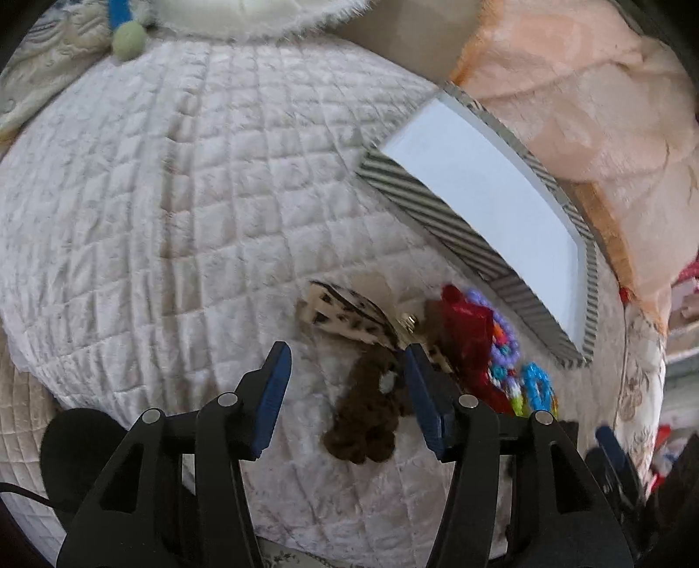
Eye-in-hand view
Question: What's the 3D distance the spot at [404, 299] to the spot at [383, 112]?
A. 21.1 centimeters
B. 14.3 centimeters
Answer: A

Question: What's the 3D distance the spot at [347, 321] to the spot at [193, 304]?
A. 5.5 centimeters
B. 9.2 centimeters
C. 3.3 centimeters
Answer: B

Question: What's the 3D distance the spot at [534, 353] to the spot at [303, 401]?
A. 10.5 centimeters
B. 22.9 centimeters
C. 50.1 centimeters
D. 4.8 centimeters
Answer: B

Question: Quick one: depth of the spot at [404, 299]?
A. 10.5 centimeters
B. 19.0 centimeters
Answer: B

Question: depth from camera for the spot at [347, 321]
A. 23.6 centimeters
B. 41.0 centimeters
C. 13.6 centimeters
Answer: C

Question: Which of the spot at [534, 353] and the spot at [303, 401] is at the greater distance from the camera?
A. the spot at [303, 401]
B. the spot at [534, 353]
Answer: B

